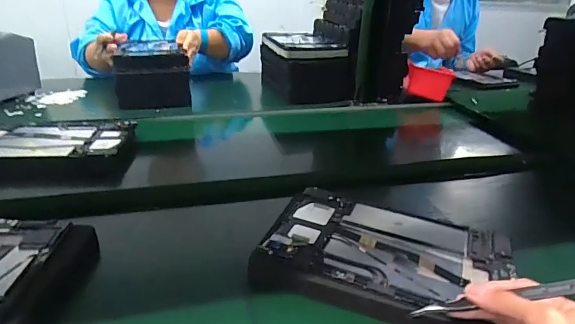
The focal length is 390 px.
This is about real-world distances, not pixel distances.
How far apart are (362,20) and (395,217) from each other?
0.562 meters

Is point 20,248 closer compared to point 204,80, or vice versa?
point 20,248

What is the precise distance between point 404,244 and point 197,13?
928mm

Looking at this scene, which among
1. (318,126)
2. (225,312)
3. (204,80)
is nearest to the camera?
(225,312)

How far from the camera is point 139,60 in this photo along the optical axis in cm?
85.9

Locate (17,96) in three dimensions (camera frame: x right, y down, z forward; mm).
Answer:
(-626, -153, 905)

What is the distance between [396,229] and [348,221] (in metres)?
0.054

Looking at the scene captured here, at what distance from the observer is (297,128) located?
1.002m

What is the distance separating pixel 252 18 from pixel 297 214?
201.4 cm

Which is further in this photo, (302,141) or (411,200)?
(302,141)

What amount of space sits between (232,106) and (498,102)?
73.4cm

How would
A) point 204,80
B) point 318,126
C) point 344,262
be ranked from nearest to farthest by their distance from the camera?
1. point 344,262
2. point 318,126
3. point 204,80

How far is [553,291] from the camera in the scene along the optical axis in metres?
0.277

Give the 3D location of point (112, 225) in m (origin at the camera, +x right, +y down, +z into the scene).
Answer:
(-0.349, 0.127, 0.776)

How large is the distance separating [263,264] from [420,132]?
0.887 meters

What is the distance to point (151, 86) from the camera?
2.843 ft

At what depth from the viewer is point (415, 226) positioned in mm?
449

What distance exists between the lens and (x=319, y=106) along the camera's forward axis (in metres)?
0.941

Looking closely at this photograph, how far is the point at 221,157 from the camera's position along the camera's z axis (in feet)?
4.373

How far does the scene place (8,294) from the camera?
33.0cm

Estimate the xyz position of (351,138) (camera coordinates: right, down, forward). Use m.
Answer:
(0.165, -0.060, 1.005)

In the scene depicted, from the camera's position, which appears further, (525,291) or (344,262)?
(344,262)

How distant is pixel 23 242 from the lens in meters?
0.396
